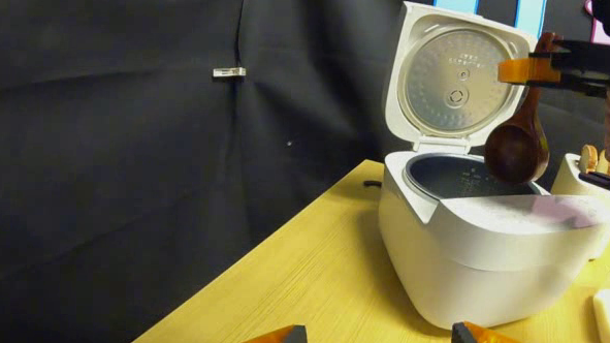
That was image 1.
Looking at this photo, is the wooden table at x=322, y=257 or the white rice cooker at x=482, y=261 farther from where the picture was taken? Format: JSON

{"value": "wooden table"}

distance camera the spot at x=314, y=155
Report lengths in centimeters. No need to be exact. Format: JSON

{"value_cm": 97}

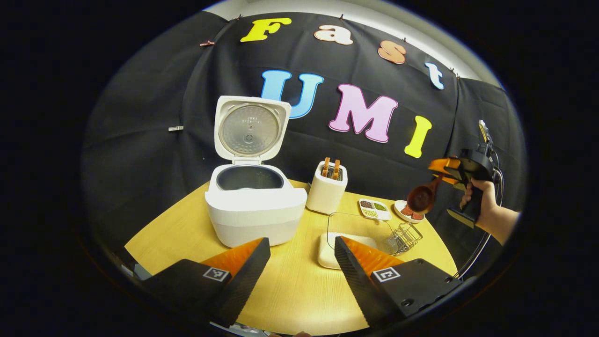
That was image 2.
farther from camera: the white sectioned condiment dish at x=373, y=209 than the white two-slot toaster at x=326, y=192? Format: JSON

{"value": true}

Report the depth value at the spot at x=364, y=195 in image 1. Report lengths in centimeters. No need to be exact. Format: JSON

{"value_cm": 69}

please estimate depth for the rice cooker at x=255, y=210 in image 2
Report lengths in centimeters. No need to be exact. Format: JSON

{"value_cm": 26}

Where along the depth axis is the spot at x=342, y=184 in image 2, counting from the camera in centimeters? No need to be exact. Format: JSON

{"value_cm": 50}

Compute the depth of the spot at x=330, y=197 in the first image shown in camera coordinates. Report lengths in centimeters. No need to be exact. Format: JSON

{"value_cm": 68}

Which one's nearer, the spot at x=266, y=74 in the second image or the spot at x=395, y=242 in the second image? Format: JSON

{"value": "spot at x=395, y=242 in the second image"}

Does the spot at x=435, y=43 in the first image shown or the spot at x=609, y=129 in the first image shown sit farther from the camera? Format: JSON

{"value": "spot at x=435, y=43 in the first image shown"}

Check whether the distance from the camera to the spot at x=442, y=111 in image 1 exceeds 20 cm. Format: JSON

{"value": true}

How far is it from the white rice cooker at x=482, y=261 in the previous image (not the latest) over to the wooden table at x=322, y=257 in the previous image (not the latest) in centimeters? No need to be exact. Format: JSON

{"value_cm": 27}

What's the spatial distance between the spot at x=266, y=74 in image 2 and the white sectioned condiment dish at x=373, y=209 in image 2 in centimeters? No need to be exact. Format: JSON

{"value_cm": 96}

